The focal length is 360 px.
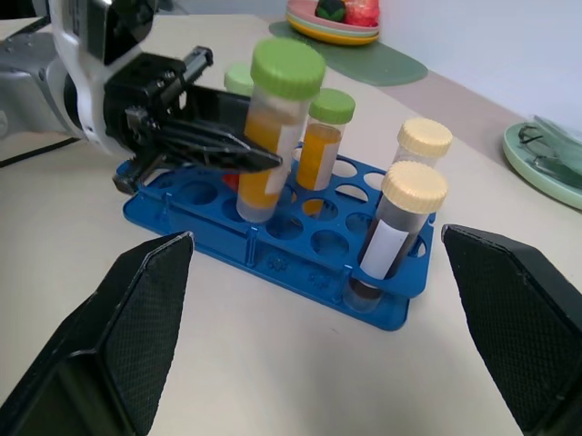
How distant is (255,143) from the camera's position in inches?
7.41

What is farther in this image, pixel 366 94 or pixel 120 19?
pixel 366 94

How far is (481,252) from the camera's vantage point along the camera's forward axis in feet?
0.27

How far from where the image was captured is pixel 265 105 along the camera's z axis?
0.18 meters

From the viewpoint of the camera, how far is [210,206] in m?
0.25

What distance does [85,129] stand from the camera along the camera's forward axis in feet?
0.66

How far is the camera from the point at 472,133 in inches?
19.95

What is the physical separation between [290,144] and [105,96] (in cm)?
10.4

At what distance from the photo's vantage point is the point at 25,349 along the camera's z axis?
20.7 centimetres

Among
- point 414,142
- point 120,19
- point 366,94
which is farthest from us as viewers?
point 366,94

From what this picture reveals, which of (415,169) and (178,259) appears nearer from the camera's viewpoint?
(178,259)

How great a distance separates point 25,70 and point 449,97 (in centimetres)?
58.6

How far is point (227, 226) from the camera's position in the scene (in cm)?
25.0

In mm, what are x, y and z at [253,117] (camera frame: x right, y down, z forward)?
(-18, -55, 194)

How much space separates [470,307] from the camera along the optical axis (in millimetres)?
88

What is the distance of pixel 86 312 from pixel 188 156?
0.483 ft

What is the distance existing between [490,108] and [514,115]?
3.8 cm

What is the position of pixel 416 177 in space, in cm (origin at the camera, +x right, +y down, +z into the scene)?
(6.8, -2.2, 18.8)

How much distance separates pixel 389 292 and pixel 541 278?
0.524 ft

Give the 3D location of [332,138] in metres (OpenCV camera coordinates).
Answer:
(0.032, -0.057, 0.254)

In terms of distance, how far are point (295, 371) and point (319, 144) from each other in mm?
155

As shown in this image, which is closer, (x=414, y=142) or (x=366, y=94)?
(x=414, y=142)

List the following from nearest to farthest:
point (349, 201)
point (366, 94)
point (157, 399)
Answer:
point (157, 399) < point (349, 201) < point (366, 94)
